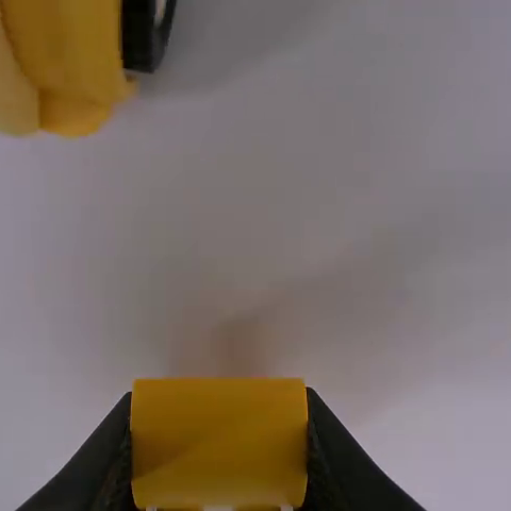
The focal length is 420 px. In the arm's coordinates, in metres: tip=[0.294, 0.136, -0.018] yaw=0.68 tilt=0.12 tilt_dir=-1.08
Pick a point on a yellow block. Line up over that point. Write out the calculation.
Yellow block: at (219, 437)
Going straight down, the gripper lands at: (223, 349)
Error right in the image ~ 0.000 m
Error up in the image ~ 0.016 m, after correcting for the viewing angle (in raw pixels, the point is below the landing spot)
Image right, in the arm's axes = (cos(yaw), sin(yaw)) = (cos(0.68), sin(0.68)) = (0.778, 0.629)
Image up, in the arm's axes = (-sin(yaw), cos(yaw)) = (-0.629, 0.778)
Move = error right * image right + error up * image up = 0.000 * (0.778, 0.629) + 0.016 * (-0.629, 0.778) = (-0.010, 0.012) m
Target = tip + move = (0.294, 0.136) + (-0.010, 0.012) = (0.284, 0.148) m
Distance to move = sqrt((-0.010)**2 + 0.012**2) = 0.016 m
Lined up already (within 0.02 m)? 0.016 < 0.02, so yes
